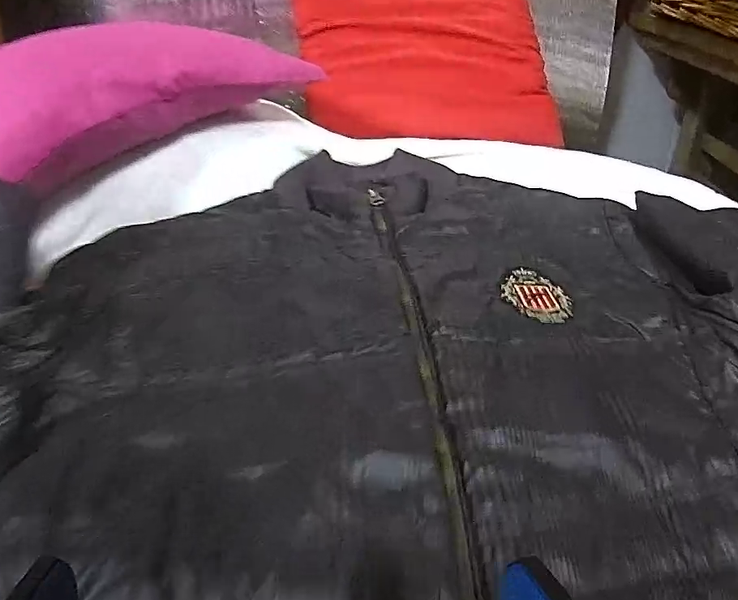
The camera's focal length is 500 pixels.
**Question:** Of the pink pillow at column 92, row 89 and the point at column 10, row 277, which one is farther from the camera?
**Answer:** pink pillow at column 92, row 89

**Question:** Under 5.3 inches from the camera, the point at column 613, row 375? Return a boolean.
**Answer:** False

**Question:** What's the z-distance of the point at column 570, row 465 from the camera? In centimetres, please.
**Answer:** 20.1

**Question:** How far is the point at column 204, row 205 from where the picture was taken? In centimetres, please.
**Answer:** 44.0

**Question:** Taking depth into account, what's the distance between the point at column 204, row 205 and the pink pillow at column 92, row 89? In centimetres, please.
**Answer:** 15.2

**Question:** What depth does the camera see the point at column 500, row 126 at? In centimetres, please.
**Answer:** 69.6

